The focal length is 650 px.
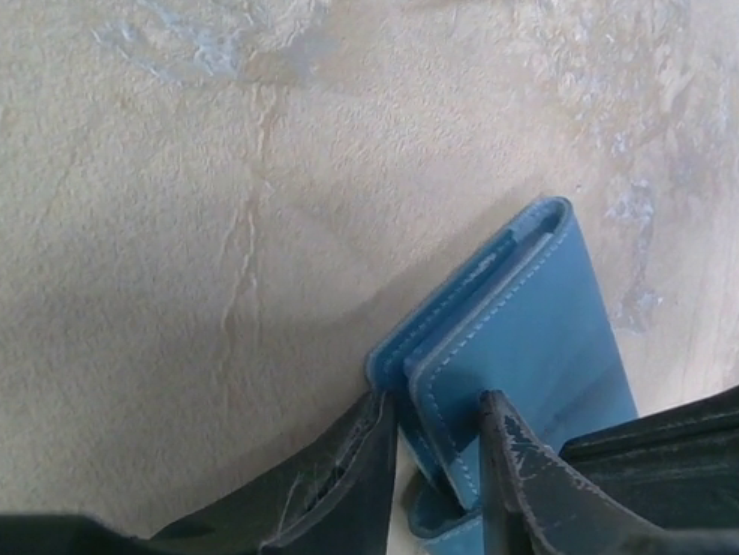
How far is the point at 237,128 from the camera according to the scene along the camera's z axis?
12.7cm

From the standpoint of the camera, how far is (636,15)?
20.5 centimetres

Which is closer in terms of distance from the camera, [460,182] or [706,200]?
[460,182]

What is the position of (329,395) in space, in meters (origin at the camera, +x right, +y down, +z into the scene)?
(-0.008, 0.026, 0.146)

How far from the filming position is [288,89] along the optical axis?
13.3cm

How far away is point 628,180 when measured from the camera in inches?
8.37

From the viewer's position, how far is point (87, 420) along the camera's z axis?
0.12 meters

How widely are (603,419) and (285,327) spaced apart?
0.359 feet

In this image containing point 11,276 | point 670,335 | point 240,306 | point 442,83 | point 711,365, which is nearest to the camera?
point 11,276

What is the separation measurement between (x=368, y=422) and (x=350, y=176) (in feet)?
0.18

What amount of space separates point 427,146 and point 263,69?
0.04 metres

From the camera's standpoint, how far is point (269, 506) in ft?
0.27

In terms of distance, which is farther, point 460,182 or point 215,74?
point 460,182

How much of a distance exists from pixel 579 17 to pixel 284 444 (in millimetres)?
146

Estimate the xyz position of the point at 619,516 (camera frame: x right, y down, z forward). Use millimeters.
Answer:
(30, 29, 73)

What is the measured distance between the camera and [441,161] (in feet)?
0.52

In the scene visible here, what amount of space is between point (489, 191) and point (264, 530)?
0.390 feet

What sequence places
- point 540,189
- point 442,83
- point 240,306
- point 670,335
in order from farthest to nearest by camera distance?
point 670,335 > point 540,189 > point 442,83 > point 240,306

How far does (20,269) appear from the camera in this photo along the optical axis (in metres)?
0.11

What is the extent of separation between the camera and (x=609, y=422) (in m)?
0.19

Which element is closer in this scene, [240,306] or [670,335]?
[240,306]

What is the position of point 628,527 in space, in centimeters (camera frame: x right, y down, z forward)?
(2.9, 2.8, 6.9)

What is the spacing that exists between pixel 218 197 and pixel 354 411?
4.8cm
